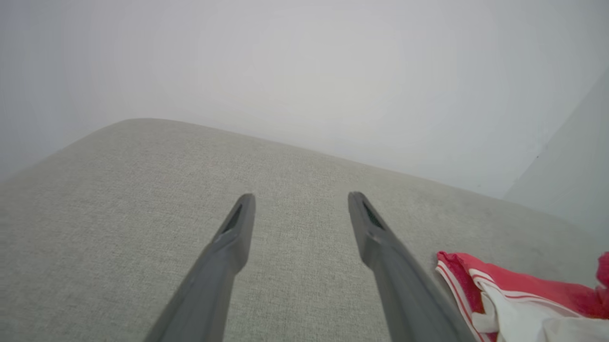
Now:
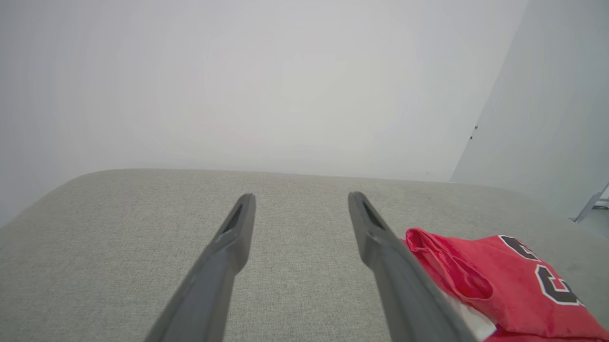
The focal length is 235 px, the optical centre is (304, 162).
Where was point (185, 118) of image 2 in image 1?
[238, 79]
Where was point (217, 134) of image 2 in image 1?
[267, 102]
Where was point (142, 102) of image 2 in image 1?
[199, 55]
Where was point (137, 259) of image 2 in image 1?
[180, 215]
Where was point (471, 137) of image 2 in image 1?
[539, 156]
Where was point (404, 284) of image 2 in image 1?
on the gripper
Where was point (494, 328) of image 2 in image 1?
out of view
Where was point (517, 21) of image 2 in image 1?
out of view
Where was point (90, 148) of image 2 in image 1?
[141, 94]
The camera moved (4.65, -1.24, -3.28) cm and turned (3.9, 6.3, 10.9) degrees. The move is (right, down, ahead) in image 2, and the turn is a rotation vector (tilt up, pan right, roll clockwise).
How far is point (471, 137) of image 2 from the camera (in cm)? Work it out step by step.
Match in image 1: (539, 156)
Lens distortion: too large to triangulate
Estimated depth ~ 75.8 cm
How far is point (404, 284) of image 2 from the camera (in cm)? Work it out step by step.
Match in image 1: it moves with the camera, so can't triangulate
Estimated depth ~ 6.2 cm
